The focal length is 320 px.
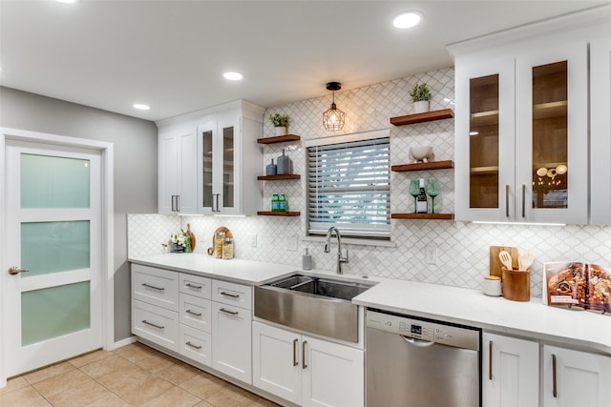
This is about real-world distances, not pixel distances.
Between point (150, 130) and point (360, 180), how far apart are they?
8.58ft

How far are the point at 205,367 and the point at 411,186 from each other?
2.40 metres

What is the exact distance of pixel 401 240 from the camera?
255 centimetres

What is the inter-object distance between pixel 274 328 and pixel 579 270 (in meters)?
1.97

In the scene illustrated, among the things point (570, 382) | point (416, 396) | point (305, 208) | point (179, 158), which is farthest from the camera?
point (179, 158)

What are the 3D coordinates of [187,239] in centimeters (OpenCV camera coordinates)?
(-143, 44, 391)

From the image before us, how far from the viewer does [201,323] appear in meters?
2.87

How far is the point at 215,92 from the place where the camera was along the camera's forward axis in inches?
113

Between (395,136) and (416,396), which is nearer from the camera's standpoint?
(416,396)

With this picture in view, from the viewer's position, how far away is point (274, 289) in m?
2.40

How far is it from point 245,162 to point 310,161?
63 cm

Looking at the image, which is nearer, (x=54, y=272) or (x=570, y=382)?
(x=570, y=382)

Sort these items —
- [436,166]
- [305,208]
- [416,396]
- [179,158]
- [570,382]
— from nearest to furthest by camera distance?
[570,382] < [416,396] < [436,166] < [305,208] < [179,158]

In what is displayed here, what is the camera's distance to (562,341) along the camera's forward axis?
1.47 m

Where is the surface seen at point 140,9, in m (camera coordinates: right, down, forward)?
(-0.83, -0.99, 1.63)

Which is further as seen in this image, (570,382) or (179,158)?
(179,158)

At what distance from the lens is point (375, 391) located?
6.42ft

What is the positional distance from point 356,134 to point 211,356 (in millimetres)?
2302

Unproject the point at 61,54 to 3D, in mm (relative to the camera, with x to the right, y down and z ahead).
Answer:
(-1605, -980, 2121)

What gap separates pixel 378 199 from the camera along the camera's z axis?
2.77m

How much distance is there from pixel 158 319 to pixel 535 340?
3.14m

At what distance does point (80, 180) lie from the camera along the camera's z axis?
3277 mm

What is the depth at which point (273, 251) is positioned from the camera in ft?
10.7
